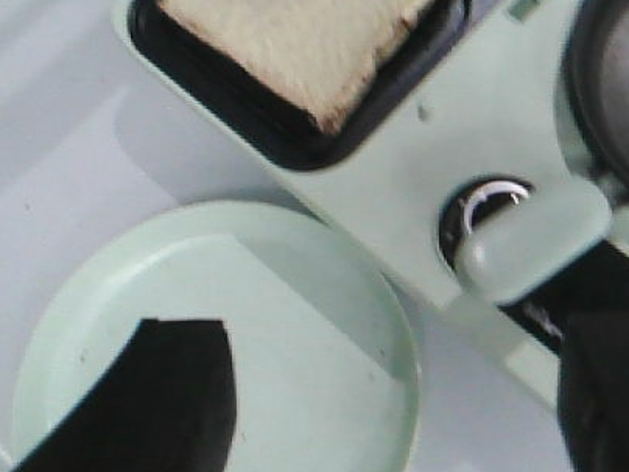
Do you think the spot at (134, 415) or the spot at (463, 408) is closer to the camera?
the spot at (134, 415)

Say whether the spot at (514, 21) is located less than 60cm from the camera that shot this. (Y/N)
Y

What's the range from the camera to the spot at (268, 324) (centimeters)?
roughly 37.8cm

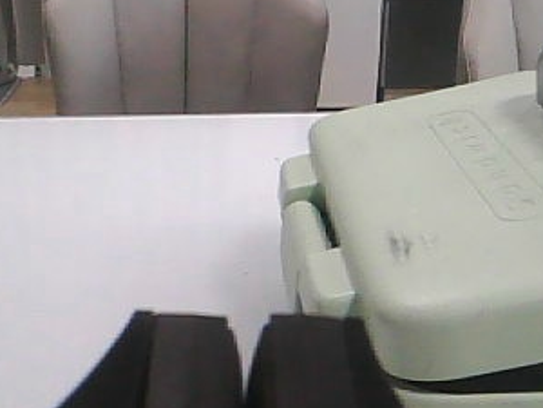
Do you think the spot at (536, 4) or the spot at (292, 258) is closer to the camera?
the spot at (292, 258)

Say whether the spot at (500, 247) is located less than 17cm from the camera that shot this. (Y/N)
N

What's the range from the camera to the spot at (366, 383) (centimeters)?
roughly 10.1cm

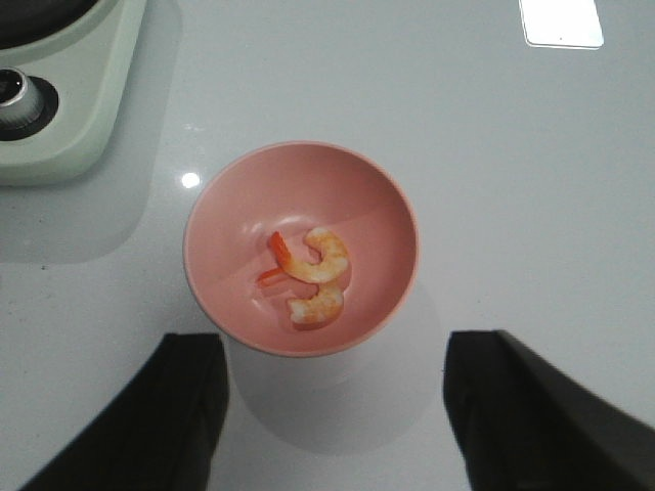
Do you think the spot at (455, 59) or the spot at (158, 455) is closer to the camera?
the spot at (158, 455)

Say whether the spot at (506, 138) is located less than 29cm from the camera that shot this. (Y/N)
N

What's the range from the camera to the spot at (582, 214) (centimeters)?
roughly 36.6cm

